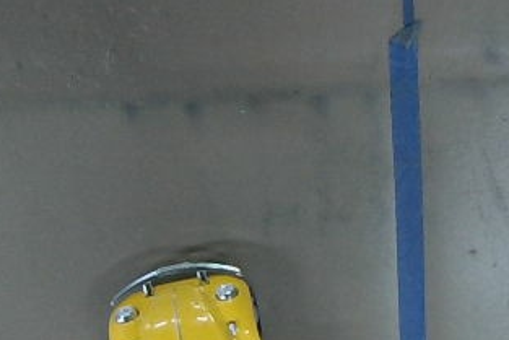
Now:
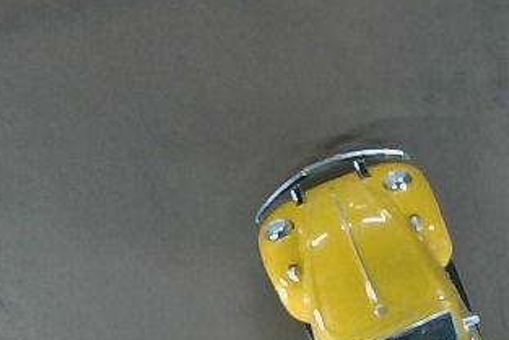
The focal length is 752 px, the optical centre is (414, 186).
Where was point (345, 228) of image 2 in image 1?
[175, 323]
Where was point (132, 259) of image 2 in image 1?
[5, 307]
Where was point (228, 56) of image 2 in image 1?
[112, 164]
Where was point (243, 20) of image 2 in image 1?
[129, 140]
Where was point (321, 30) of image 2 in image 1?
[189, 157]
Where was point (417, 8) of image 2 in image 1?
[268, 153]
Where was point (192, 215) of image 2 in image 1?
[61, 281]
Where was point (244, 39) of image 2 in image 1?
[127, 154]
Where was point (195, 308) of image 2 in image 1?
out of view
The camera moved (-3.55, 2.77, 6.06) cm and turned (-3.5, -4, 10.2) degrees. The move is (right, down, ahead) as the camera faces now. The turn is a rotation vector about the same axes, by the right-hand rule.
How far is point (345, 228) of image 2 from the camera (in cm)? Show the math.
Match in image 1: (175, 323)
Lens distortion: small
Corrected for the turn = (175, 323) rotated by (3.5, 4, -10.2) degrees = (257, 308)
Shift in x = 257 - 345 = -88 px
Pixels from centre = 257 - 414 = -157 px
Depth = (focal length × move right - pixels from centre × move ahead) / shift = (752 × (-3.55) - (-157) × 6.06) / (-88) = (-2669.6 - (-951.42)) / (-88) = -1718.18 / (-88) = 19.5 cm
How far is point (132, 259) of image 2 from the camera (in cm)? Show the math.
Match in image 1: (5, 307)
Lens distortion: small
Corrected for the turn = (5, 307) rotated by (3.5, 4, -10.2) degrees = (97, 320)
Shift in y = 320 - 259 = 61 px
Pixels from centre = 320 - 186 = 134 px
Depth = (focal length × move down - pixels from centre × move ahead) / shift = (752 × 2.77 - 134 × 6.06) / 61 = (2083.04 - 812.04) / 61 = 1271 / 61 = 20.8 cm
